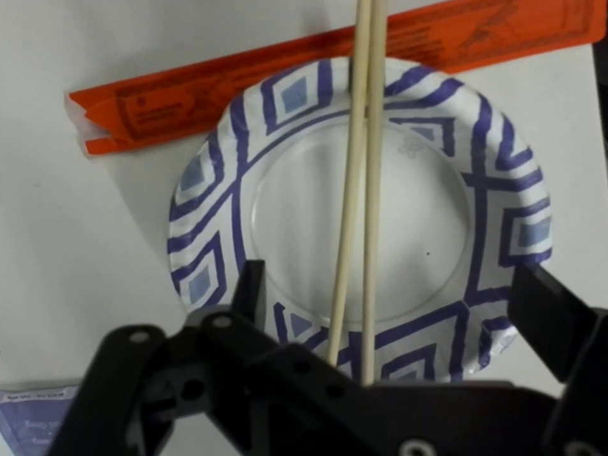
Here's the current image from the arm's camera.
Between the orange wrapper @ (163,114) and the white paper bowl @ (296,95), the one lying at greater depth is the orange wrapper.
In the depth comparison of the spot at (356,50) and the spot at (256,169), the closer one is the spot at (356,50).
The actual distance between the spot at (256,169) and the chopsticks @ (372,208) is close to 59 mm.
From where the picture was taken, the spot at (14,63) is about 197 mm away.
The distance between the lens and the spot at (591,213) is 206 mm.
In the depth comparison of the chopsticks @ (372,208) and the spot at (472,199), the closer one is the chopsticks @ (372,208).
Of the spot at (214,319) and the spot at (168,52), the one farther from the camera is the spot at (168,52).
